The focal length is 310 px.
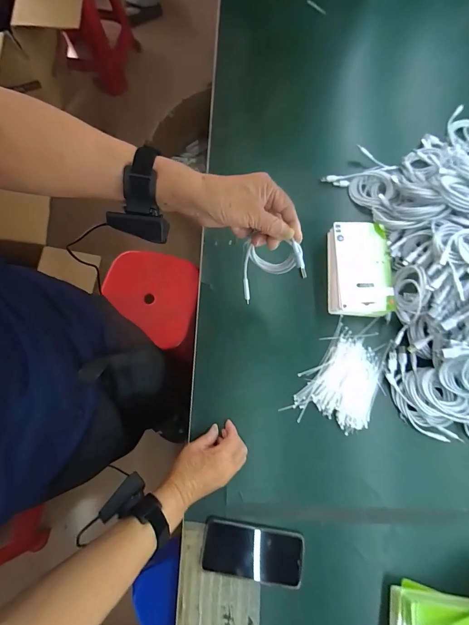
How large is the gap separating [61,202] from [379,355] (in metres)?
1.124

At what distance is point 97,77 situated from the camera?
143.4cm

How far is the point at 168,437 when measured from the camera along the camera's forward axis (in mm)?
1233

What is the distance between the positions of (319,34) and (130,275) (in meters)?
0.846

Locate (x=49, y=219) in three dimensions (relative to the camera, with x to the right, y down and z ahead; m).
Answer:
(-0.667, -0.335, 1.128)

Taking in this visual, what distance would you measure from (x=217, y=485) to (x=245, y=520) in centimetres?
9.5

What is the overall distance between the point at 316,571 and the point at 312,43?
124.3 centimetres

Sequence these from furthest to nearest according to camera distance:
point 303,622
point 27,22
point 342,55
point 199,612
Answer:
point 27,22 → point 342,55 → point 303,622 → point 199,612

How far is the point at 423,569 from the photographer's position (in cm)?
50.6

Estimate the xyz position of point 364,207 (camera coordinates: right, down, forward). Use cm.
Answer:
(27.5, -22.1, 66.1)

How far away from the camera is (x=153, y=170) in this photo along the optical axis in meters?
0.342

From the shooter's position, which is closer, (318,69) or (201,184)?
(201,184)

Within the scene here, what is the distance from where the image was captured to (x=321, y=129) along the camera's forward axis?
103.9 centimetres

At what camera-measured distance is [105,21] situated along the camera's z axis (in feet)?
5.438

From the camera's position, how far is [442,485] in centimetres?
53.2

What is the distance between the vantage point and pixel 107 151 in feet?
1.090

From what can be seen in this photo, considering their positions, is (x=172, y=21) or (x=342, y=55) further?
(x=172, y=21)

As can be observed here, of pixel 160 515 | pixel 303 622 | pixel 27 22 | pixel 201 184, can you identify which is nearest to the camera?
pixel 201 184

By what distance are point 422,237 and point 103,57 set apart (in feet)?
6.430

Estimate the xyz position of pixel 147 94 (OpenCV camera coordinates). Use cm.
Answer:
(-60.6, -151.2, 217.0)

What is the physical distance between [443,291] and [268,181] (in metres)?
0.347

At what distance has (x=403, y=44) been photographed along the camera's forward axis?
2.672 ft

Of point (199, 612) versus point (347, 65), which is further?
point (347, 65)
